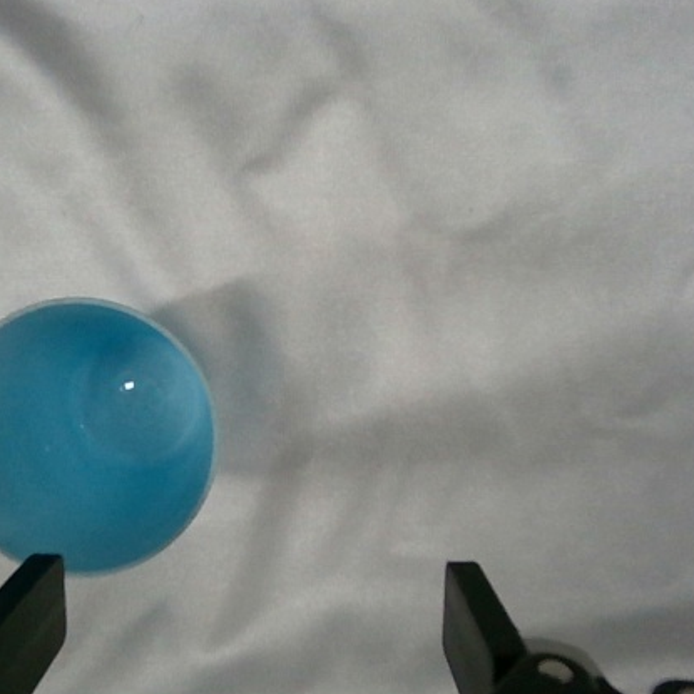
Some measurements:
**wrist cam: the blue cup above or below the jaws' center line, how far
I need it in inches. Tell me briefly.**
0.8 in up in the wrist view.

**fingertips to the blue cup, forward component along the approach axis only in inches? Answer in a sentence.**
That'd be 3.6 in.

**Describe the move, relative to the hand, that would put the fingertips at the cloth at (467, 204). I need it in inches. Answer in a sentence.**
Travel 3.1 in right, 4.3 in up and 4.1 in forward.

